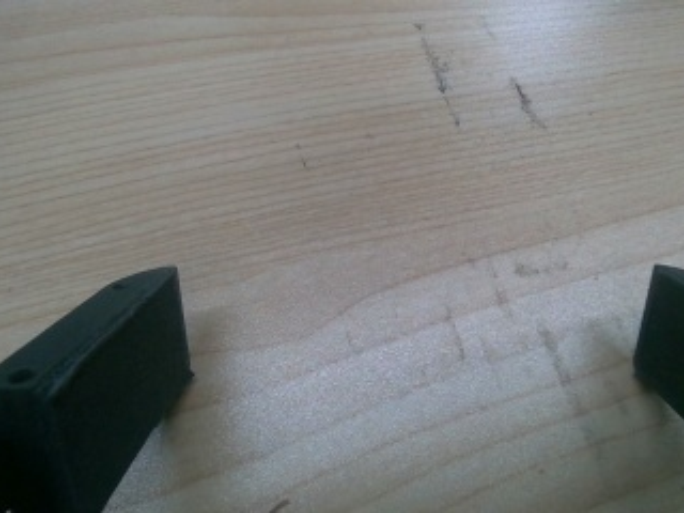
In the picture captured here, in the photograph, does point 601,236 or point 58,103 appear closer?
point 601,236

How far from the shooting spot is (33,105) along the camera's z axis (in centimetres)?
13.5

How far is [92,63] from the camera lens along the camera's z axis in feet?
0.465

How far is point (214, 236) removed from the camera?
4.46 inches

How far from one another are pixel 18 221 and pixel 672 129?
0.172 metres

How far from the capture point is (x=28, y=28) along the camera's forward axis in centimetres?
15.0

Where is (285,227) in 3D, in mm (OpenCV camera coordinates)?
(-14, -7, 113)

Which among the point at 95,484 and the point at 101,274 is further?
the point at 101,274

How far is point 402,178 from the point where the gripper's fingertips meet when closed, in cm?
2.8

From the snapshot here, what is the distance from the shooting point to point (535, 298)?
10.2 cm

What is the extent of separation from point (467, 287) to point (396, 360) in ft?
0.077

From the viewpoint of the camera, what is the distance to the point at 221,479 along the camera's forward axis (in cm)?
8.9

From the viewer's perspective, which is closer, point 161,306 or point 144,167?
point 161,306

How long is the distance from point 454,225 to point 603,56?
0.076 meters

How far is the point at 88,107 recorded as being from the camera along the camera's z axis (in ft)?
0.438

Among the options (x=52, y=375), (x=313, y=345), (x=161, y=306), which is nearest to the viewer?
(x=52, y=375)

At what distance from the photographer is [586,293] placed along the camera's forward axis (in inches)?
4.01

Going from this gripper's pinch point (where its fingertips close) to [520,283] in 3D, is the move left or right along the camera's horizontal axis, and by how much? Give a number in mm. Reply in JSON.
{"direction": "right", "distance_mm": 26}

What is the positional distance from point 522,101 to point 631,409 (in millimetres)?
84

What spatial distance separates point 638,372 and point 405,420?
5.0cm

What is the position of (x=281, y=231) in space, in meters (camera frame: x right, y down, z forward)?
(-0.015, -0.006, 0.113)

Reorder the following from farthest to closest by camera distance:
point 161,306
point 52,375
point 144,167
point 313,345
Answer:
1. point 144,167
2. point 313,345
3. point 161,306
4. point 52,375

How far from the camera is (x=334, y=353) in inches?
3.89

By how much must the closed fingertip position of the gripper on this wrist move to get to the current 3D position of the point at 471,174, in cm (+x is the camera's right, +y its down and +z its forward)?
(1.9, -2.8, 0.5)

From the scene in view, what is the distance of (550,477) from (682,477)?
25 mm

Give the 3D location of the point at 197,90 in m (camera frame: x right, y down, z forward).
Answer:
(-0.041, -0.048, 0.135)

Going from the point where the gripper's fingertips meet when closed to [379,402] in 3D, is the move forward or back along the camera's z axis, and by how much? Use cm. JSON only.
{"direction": "back", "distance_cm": 1.9}
